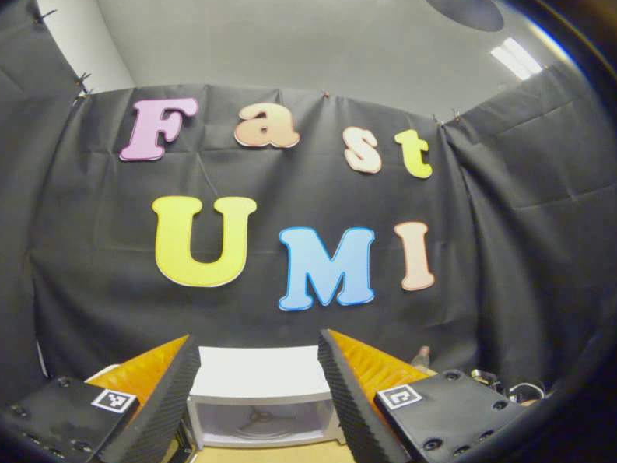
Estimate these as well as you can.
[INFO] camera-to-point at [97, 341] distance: 53.9 centimetres
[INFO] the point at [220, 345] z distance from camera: 68.5 centimetres
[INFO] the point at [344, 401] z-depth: 8.5 centimetres
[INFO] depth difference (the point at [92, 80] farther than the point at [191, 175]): 20.3 centimetres
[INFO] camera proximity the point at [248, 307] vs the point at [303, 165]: the point at [248, 307]
